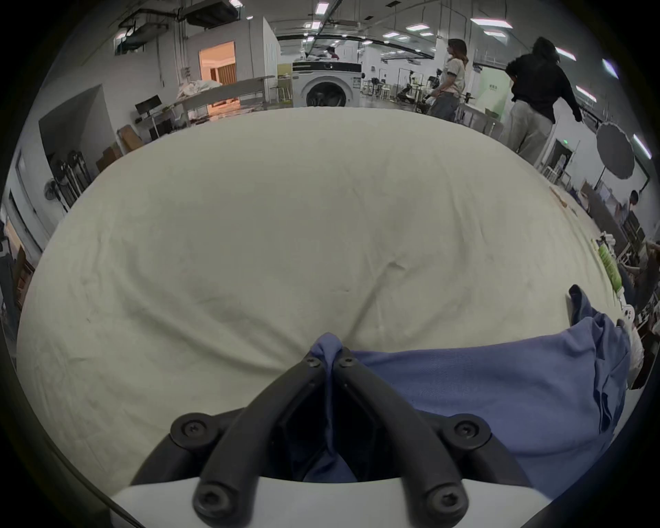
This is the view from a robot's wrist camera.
depth of point (385,110)
=> 20.8 inches
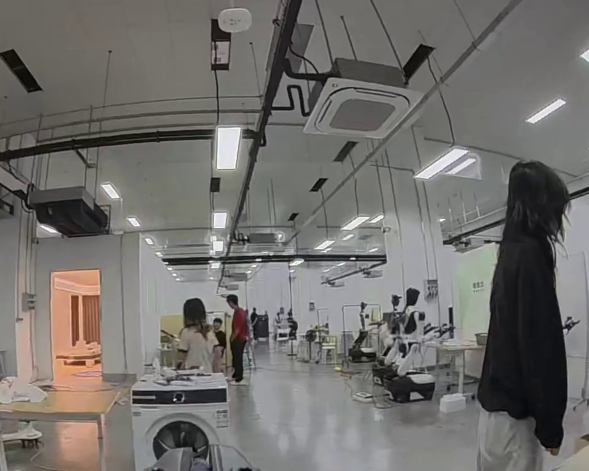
depth of point (187,292)
=> 319.3 inches
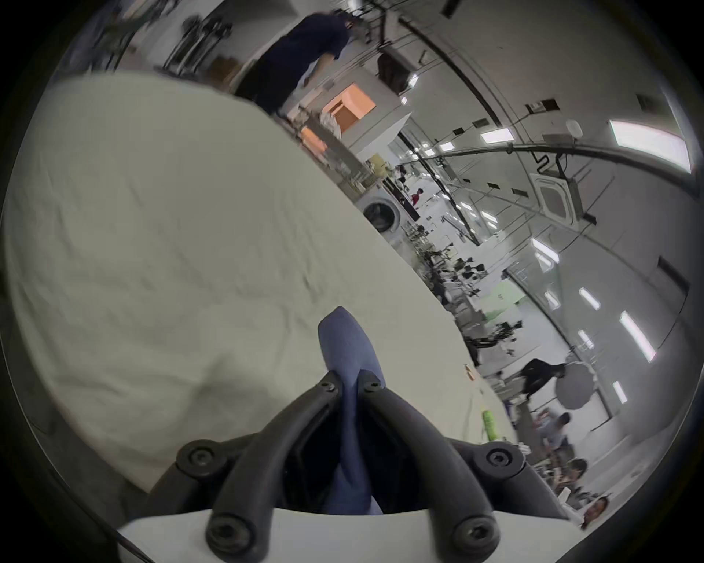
depth of point (496,278)
=> 261.8 inches
